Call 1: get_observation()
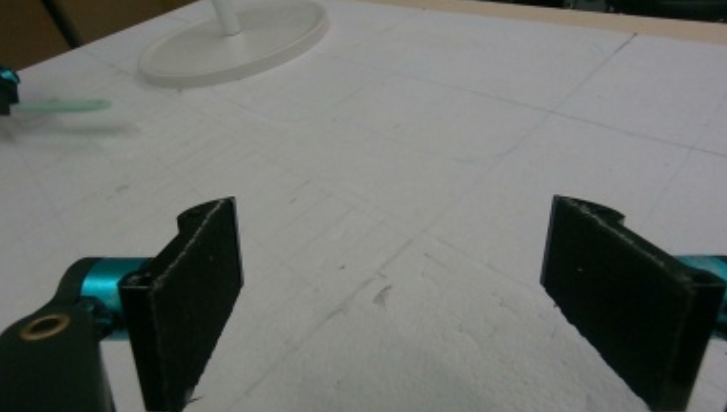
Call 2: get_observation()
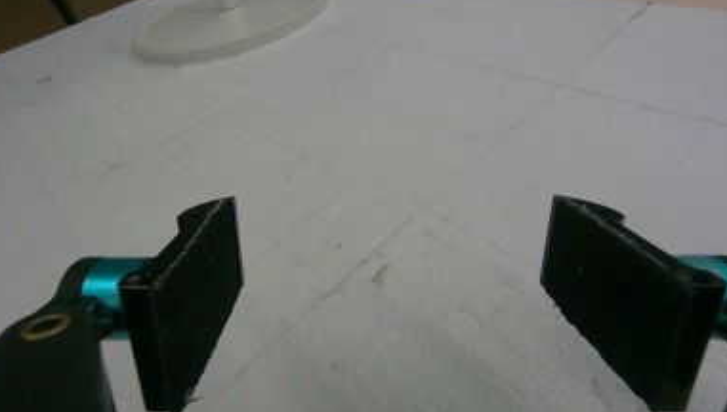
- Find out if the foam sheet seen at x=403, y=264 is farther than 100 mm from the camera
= yes
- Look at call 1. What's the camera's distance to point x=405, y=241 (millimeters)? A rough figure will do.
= 193
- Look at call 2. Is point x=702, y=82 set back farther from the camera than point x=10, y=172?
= no
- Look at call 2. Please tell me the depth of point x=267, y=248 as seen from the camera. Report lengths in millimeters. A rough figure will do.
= 186
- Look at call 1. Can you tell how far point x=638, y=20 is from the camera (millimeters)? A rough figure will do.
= 331
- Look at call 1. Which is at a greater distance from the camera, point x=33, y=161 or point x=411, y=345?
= point x=33, y=161
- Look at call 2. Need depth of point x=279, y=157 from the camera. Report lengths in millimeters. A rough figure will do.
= 237
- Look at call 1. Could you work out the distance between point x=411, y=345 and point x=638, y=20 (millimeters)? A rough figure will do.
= 332
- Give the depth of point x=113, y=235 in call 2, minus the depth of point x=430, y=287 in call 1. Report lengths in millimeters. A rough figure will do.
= 40
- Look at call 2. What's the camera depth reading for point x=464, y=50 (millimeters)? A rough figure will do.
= 294
